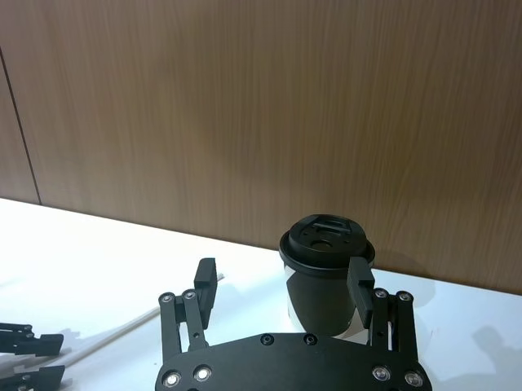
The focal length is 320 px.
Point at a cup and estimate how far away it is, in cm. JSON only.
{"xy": [321, 277], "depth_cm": 26.8}
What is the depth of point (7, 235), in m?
0.509
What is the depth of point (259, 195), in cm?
45.7
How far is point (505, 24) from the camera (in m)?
0.304
